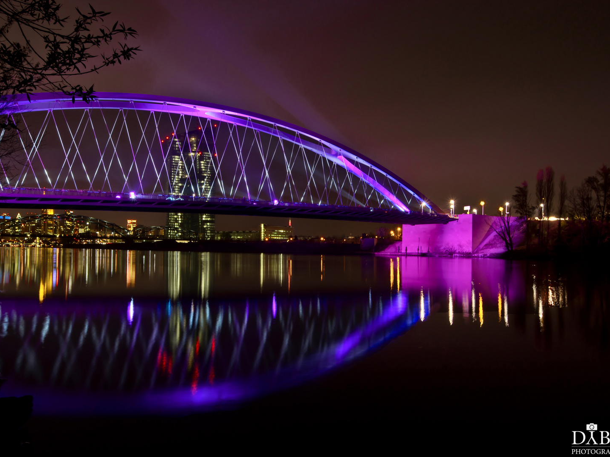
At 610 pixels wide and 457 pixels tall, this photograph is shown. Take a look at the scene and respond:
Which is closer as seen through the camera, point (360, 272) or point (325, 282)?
point (325, 282)

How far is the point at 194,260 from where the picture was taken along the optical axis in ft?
154

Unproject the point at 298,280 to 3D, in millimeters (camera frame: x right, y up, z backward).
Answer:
(-384, -2839, -23466)

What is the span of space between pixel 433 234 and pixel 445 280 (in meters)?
40.3

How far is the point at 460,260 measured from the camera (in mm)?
49480

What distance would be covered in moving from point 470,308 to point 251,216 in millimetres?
29291

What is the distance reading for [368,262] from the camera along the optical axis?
145 ft

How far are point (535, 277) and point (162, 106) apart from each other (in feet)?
105

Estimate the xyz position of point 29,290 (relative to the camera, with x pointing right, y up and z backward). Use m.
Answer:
(-11.47, -2.58, -17.71)

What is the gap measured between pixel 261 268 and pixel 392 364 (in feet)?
91.7

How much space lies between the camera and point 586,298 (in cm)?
1572

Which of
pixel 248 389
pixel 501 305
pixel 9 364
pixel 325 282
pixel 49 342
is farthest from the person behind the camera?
pixel 325 282

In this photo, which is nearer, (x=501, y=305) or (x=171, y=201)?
(x=501, y=305)

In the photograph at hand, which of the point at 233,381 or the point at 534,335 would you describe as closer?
the point at 233,381

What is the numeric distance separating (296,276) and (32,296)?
14.1 metres

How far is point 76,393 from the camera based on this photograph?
5.72 m

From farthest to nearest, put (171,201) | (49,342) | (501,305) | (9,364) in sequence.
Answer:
(171,201), (501,305), (49,342), (9,364)

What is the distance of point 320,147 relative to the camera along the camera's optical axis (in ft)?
162

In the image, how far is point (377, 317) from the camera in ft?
38.6

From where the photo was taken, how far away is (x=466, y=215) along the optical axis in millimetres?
58489

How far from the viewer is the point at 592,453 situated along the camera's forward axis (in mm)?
4555

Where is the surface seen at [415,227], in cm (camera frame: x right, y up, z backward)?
(1634, 9, -6455)

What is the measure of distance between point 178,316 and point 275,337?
3685 millimetres
